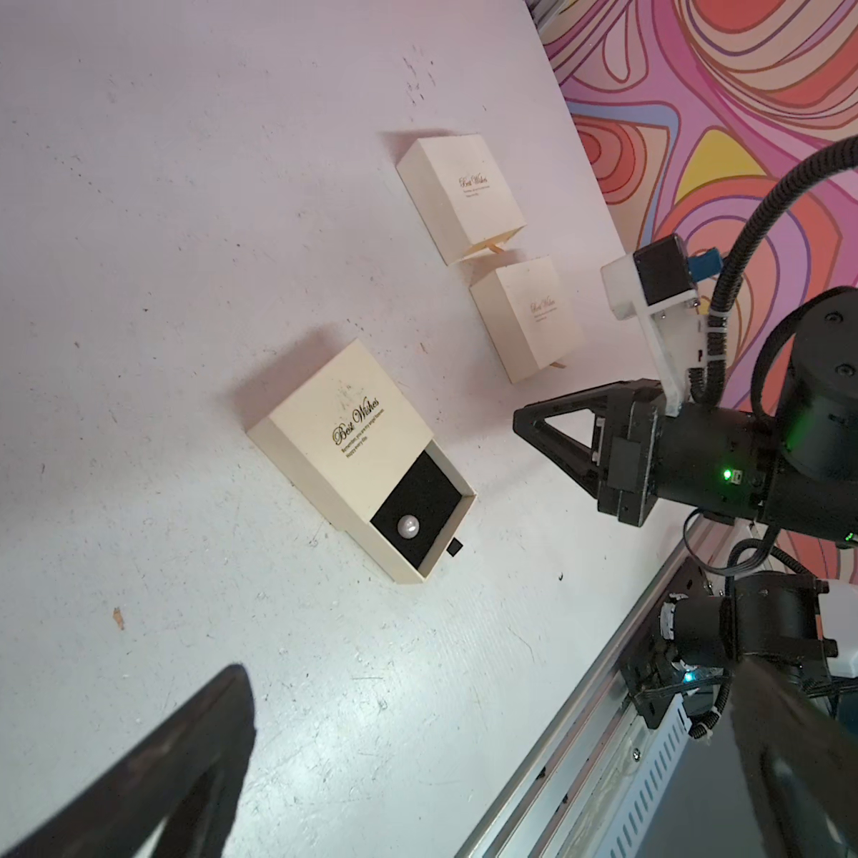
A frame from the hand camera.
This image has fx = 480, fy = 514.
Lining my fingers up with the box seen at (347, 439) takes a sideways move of 81 mm left.
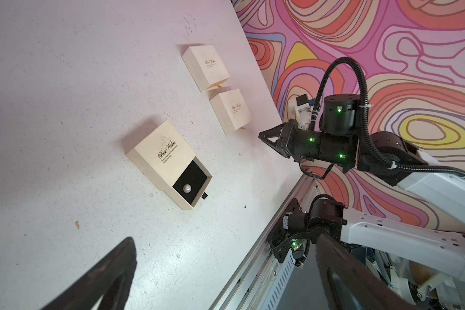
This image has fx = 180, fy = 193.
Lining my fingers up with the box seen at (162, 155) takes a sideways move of 97 mm left.
